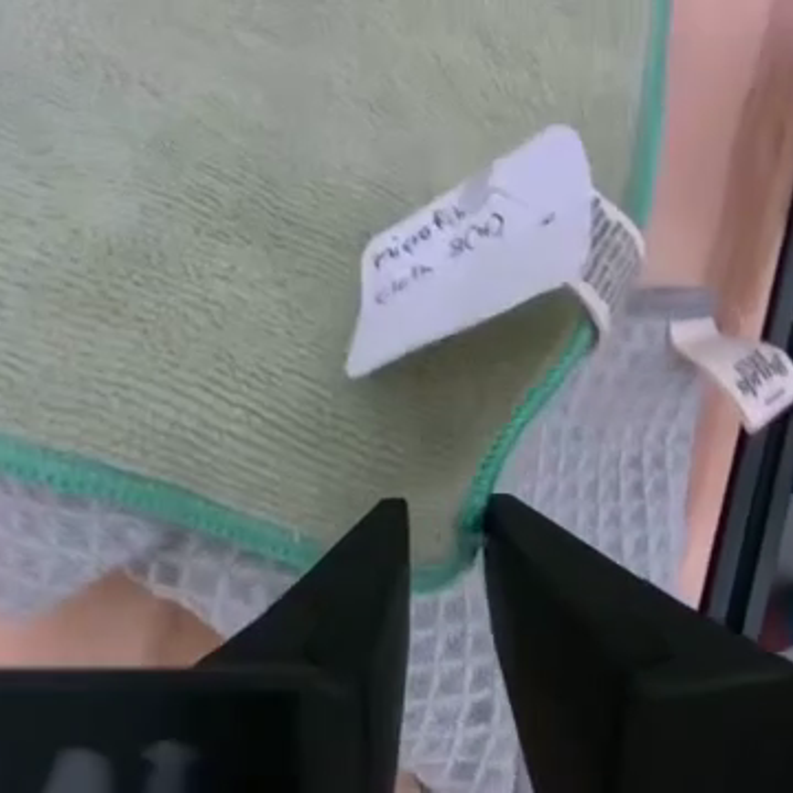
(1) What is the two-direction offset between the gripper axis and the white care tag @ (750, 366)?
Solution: right by 85 millimeters and up by 2 millimeters
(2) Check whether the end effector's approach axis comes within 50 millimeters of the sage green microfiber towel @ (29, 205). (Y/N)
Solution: N
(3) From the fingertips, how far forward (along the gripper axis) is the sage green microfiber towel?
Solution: 58 millimeters
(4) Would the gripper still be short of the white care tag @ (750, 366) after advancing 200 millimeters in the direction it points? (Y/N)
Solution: N
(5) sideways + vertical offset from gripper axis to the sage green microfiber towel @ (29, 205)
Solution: left by 84 millimeters and up by 43 millimeters
